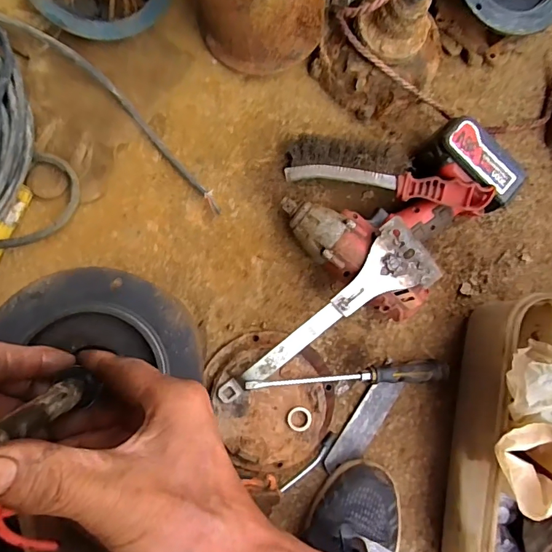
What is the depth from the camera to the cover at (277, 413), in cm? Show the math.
Opposite edges: (269, 331), (269, 473)
True span across the line of sight ≈ 15.7 cm
Span in pixels = 473 - 331 = 142 px
Focal length ≈ 440 px
Distance from the camera = focal length × true span / span in pixels = 440 × 15.7 / 142 = 48.6 cm
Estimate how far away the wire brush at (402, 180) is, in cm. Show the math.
Opposite edges: (287, 153), (495, 190)
True span across the line of sight ≈ 23.7 cm
Span in pixels = √((495 - 287)² + (190 - 153)²) = 211 px
Distance from the camera = focal length × true span / span in pixels = 440 × 23.7 / 211 = 49.4 cm
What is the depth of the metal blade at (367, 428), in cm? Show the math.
Opposite edges: (388, 382), (330, 473)
True span across the line of sight ≈ 12.8 cm
Span in pixels = √((388 - 330)² + (473 - 382)²) = 108 px
Distance from the camera = focal length × true span / span in pixels = 440 × 12.8 / 108 = 52.1 cm
